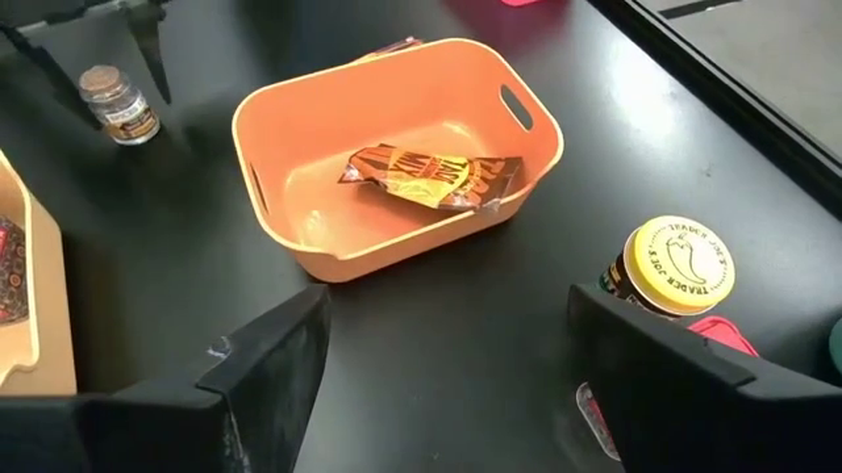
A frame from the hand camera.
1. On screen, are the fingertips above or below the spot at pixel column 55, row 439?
Above
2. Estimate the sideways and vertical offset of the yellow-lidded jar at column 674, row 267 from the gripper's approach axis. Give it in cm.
10.9 centimetres to the right / 3.1 centimetres down
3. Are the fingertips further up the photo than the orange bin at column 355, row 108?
No
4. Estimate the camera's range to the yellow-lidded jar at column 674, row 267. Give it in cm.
20.2 centimetres
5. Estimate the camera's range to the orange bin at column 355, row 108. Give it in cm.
34.4 centimetres
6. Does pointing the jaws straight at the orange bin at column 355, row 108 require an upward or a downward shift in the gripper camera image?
Up
